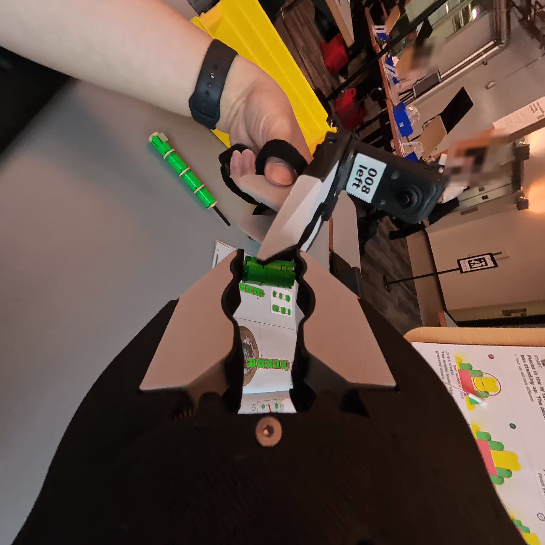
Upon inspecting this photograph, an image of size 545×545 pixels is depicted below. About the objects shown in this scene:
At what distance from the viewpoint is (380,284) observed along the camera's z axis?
299.1cm

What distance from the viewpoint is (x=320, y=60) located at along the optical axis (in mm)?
3411

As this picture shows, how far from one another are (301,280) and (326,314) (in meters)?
0.024

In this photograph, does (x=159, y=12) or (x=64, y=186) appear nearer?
(x=159, y=12)

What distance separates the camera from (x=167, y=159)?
0.932 feet

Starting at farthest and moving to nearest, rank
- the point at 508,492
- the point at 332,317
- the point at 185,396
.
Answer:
the point at 508,492 > the point at 332,317 > the point at 185,396

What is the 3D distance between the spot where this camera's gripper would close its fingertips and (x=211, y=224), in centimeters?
19.5

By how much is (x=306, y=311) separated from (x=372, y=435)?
54mm

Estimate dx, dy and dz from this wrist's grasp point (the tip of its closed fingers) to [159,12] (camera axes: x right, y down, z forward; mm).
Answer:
(-85, -185, 22)

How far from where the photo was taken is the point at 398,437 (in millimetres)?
50

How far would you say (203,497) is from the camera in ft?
0.135

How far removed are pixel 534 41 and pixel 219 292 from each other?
806.8 centimetres

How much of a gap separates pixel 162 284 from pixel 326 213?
0.188 meters

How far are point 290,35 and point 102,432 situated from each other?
3978mm

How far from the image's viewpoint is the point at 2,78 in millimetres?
180

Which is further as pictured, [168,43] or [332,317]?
[168,43]

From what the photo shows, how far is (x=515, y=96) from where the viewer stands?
4.426 meters

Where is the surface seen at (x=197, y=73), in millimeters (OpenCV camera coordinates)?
(-63, -165, 190)

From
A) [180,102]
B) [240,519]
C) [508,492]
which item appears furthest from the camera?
[508,492]

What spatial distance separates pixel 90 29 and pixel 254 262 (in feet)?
0.697

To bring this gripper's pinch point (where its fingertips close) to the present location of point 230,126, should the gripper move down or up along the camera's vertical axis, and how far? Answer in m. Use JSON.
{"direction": "up", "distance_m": 0.120}

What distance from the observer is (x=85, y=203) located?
0.217 meters

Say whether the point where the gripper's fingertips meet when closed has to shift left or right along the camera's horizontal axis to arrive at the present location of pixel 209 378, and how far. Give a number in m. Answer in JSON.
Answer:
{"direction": "left", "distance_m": 0.017}

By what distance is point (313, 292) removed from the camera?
0.097 meters

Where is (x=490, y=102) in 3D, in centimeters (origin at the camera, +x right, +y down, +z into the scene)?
(449.2, -349.2, 470.8)

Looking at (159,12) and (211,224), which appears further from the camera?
(211,224)

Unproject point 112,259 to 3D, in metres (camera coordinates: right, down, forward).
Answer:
(-0.156, -0.013, 0.222)
